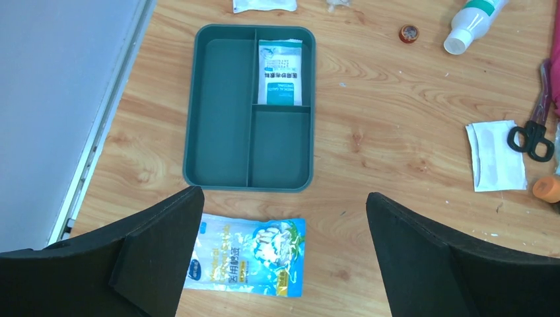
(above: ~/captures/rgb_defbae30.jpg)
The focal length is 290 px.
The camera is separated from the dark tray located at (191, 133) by 35.9 cm.
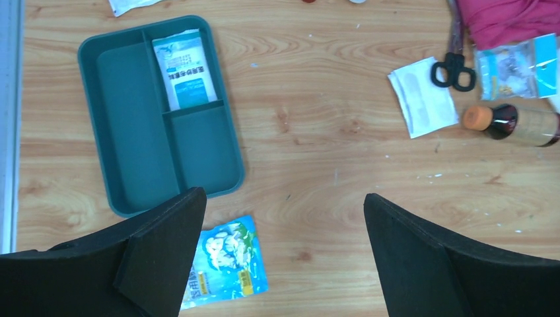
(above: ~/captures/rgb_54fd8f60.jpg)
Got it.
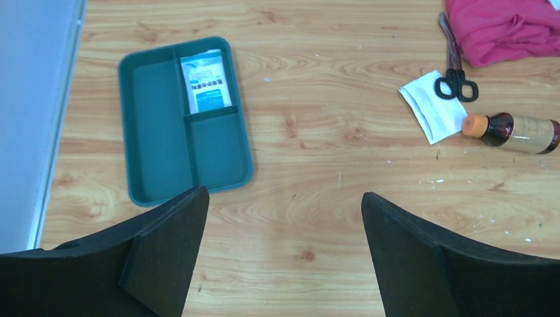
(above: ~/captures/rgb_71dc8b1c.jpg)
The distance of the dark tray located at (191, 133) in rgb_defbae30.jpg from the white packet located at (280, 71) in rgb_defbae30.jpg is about 14.3 cm.
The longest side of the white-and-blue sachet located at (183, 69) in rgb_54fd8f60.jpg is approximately 9.4 cm.
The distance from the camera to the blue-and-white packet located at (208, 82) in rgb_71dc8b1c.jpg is 40.3 cm.
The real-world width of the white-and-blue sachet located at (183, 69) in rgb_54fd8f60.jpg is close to 5.6 cm.
